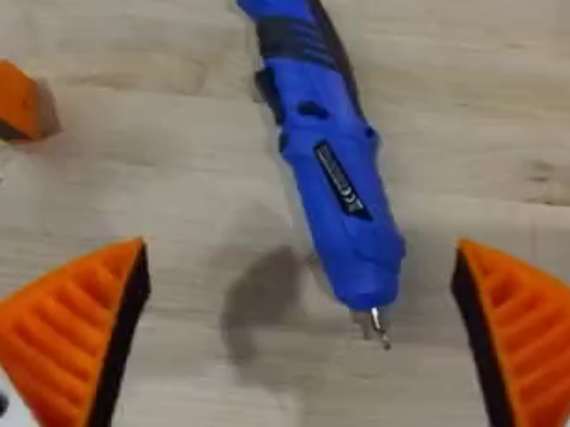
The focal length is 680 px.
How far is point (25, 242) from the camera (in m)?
0.41
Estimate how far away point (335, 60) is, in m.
0.39
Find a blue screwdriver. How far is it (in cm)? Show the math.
Location: (305, 84)
Edges: (294, 172), (379, 141)
Size in pixels = √((379 - 294)² + (172 - 141)²) = 90 px
Physical size ≈ 5.2 cm
Depth = focal length · physical size / size in pixels = 680 · 5.2 / 90 = 39.3 cm
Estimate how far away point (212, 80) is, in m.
0.42
